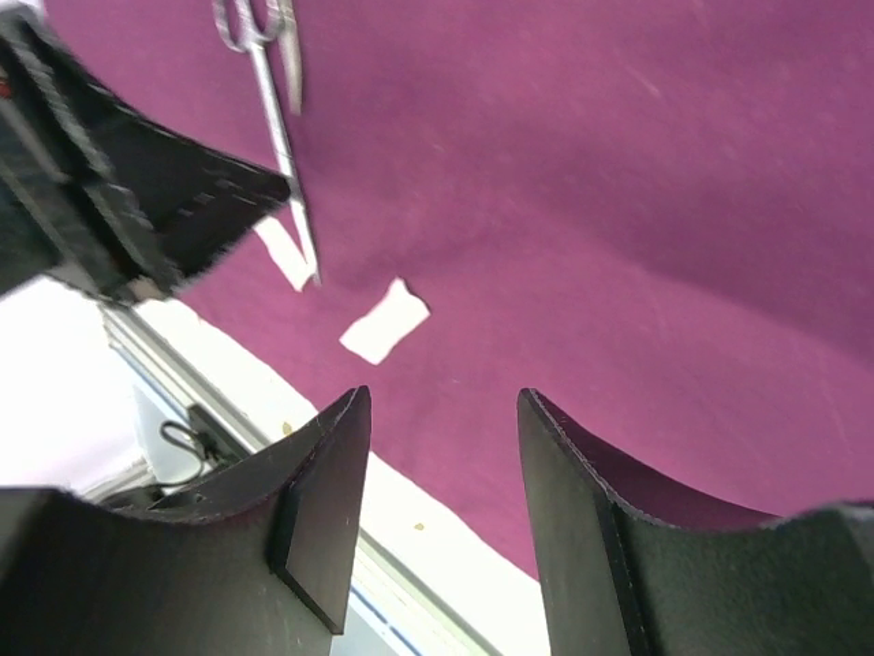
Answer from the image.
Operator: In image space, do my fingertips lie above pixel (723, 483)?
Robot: Yes
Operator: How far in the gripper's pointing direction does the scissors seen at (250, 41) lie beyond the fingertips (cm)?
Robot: 20.6 cm
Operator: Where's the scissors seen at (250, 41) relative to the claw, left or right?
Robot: Left
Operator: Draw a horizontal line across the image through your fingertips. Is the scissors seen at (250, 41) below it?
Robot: No
